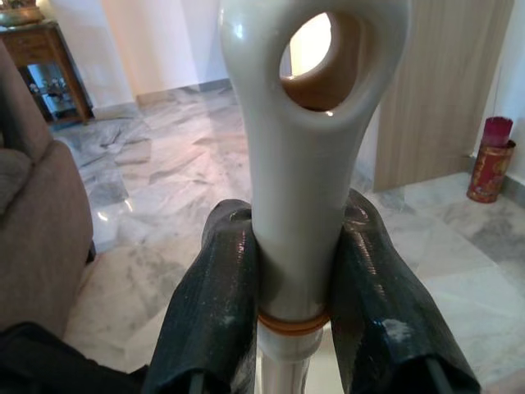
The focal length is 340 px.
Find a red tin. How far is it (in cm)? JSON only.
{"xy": [490, 161], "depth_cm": 116.1}
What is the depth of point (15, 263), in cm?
79.3
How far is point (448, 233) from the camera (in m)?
1.139
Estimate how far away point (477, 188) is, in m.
1.236
